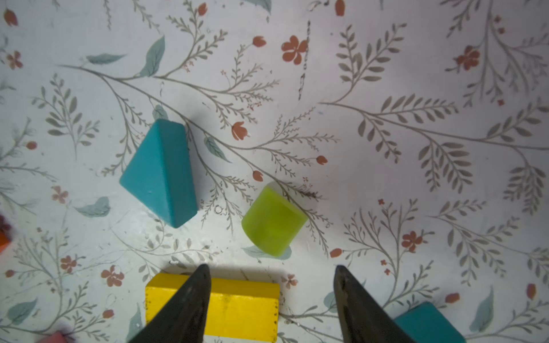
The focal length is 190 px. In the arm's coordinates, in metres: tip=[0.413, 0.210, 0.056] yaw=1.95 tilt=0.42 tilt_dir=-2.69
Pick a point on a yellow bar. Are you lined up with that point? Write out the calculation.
Yellow bar: at (243, 307)
Spot straight below the gripper: (274, 253)
Gap right in the picture ≈ -0.021 m
Gap up in the picture ≈ -0.036 m
Picture right, in the arm's axes = (cos(yaw), sin(yaw)) = (cos(1.95), sin(1.95)) = (-0.370, 0.929)
Picture up, in the arm's axes = (-sin(yaw), cos(yaw)) = (-0.929, -0.370)
Move = gap right × picture right + gap up × picture up = -0.021 × (-0.370, 0.929) + (-0.036) × (-0.929, -0.370) = (0.041, -0.006) m
New position = tip + move = (0.413, 0.210) + (0.041, -0.006) = (0.454, 0.204) m
Length of the move = √(0.041² + (-0.006)²) = 0.041 m
Lined up (within 0.02 m)? 0.041 ≥ 0.02, so no
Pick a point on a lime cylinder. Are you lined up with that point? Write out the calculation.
Lime cylinder: at (273, 220)
Spot straight below the gripper: (274, 253)
Gap right in the picture ≈ -0.001 m
Gap up in the picture ≈ 0.020 m
Picture right, in the arm's axes = (cos(yaw), sin(yaw)) = (cos(1.95), sin(1.95)) = (-0.370, 0.929)
Picture up, in the arm's axes = (-sin(yaw), cos(yaw)) = (-0.929, -0.370)
Move = gap right × picture right + gap up × picture up = -0.001 × (-0.370, 0.929) + 0.020 × (-0.929, -0.370) = (-0.018, -0.008) m
New position = tip + move = (0.413, 0.210) + (-0.018, -0.008) = (0.395, 0.202) m
Length of the move = √((-0.018)² + (-0.008)²) = 0.01970 m
Lined up (within 0.02 m)? 0.01970 < 0.02, so yes
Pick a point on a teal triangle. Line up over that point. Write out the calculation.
Teal triangle: at (157, 176)
Spot straight below the gripper: (274, 253)
Gap right in the picture ≈ -0.065 m
Gap up in the picture ≈ 0.045 m
Picture right, in the arm's axes = (cos(yaw), sin(yaw)) = (cos(1.95), sin(1.95)) = (-0.370, 0.929)
Picture up, in the arm's axes = (-sin(yaw), cos(yaw)) = (-0.929, -0.370)
Move = gap right × picture right + gap up × picture up = -0.065 × (-0.370, 0.929) + 0.045 × (-0.929, -0.370) = (-0.018, -0.077) m
New position = tip + move = (0.413, 0.210) + (-0.018, -0.077) = (0.395, 0.133) m
Length of the move = √((-0.018)² + (-0.077)²) = 0.079 m
Lined up to begin with (within 0.02 m)? 0.079 ≥ 0.02, so no
